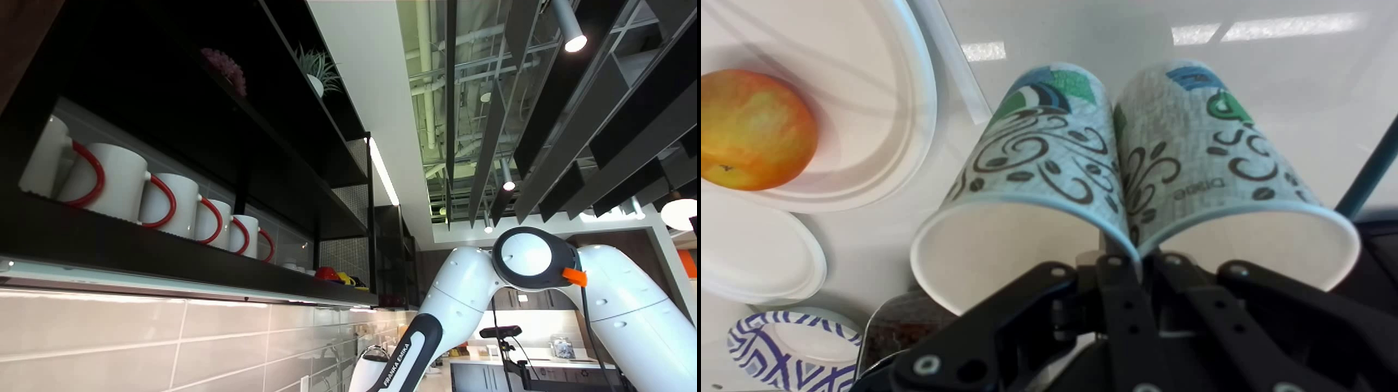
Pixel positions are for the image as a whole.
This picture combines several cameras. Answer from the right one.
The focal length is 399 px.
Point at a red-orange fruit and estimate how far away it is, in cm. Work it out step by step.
Location: (756, 131)
Opposite edges: (759, 73), (759, 189)
Size in pixels = 189 - 73 = 116 px
Real size ≈ 7.6 cm
Depth = focal length × real size / size in pixels = 399 × 7.6 / 116 = 26.1 cm
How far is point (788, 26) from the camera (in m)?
0.250
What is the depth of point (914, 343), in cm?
29.8
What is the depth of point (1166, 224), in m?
0.130
